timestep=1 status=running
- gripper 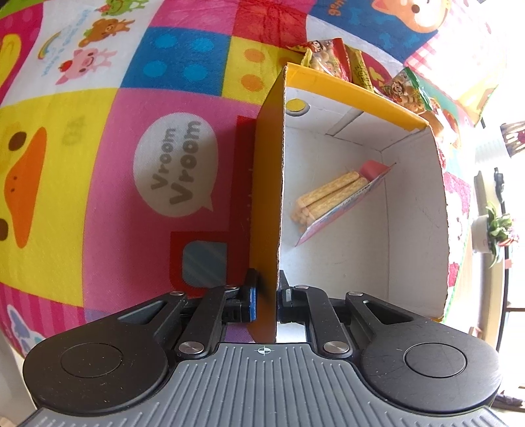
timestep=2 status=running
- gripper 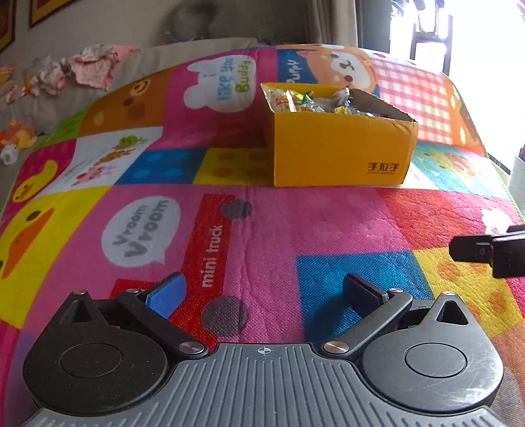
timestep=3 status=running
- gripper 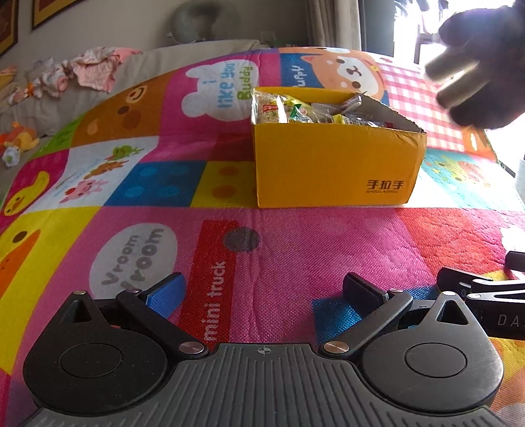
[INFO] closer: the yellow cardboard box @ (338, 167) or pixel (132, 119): The yellow cardboard box @ (338, 167)
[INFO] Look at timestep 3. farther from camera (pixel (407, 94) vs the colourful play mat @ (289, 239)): Pixel (407, 94)
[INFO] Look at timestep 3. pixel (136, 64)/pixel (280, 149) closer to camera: Pixel (280, 149)
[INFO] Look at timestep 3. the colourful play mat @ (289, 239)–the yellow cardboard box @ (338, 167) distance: 7.2 centimeters
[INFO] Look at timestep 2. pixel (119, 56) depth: 74.7 centimeters
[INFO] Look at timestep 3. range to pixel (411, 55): 203.5 centimeters
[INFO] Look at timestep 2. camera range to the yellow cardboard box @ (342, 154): 21.8 centimeters
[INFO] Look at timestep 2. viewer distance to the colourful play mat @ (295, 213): 20.2 centimeters
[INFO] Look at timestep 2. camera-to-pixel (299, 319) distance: 13.6 centimeters
